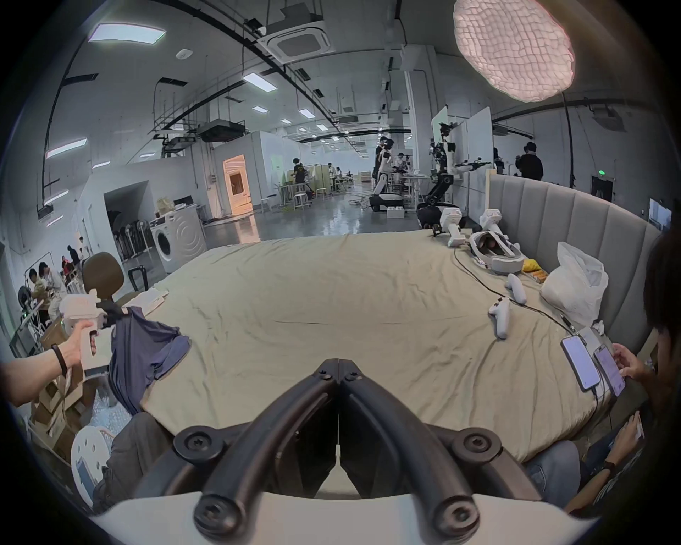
Can you tell how far the surface at <171, 250> is from the camera?
(1) 12 feet (2) 7 feet
2
Can you tell how far the surface at <217, 153> is from the camera?
(1) 10 feet (2) 20 feet
2
Can you tell how far the surface at <267, 195> is from the camera?
(1) 44 feet (2) 21 feet
2
Can you tell how far the surface at <377, 121> is from the camera?
(1) 29 feet (2) 60 feet (3) 20 feet (4) 42 feet
3
